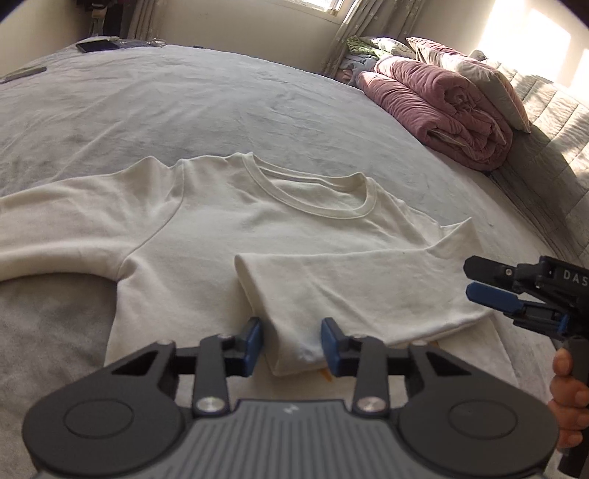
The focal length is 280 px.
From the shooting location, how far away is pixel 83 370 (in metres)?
0.11

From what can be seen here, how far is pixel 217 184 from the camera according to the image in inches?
9.70

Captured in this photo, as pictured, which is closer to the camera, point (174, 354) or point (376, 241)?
point (174, 354)

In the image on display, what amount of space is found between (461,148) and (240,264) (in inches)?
40.83

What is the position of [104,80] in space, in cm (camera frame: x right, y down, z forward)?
(-39.9, -38.3, 39.5)

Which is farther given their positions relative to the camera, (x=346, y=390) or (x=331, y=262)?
(x=331, y=262)

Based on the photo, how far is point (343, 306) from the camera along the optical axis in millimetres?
178

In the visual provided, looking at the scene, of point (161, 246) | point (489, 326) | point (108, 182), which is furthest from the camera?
point (489, 326)

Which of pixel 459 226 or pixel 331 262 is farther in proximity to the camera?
pixel 459 226

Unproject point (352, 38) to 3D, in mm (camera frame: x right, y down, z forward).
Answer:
(483, -1715, 1594)

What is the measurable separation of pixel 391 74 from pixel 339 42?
114.2cm

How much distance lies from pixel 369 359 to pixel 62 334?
6.22 inches

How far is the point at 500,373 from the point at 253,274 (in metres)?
0.26

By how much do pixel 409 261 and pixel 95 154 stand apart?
1.119ft

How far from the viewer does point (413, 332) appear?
186 mm

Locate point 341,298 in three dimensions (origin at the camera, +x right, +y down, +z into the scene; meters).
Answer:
(0.034, 0.026, 0.182)

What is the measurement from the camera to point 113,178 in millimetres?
204

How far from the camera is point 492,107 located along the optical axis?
2.367ft

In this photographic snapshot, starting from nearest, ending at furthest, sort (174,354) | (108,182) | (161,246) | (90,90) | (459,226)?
1. (174,354)
2. (161,246)
3. (108,182)
4. (459,226)
5. (90,90)

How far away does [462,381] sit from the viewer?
0.197ft

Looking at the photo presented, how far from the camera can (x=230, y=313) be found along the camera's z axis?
16.0cm

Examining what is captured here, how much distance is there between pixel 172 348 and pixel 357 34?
2432mm

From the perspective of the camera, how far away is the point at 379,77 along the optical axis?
0.99 metres
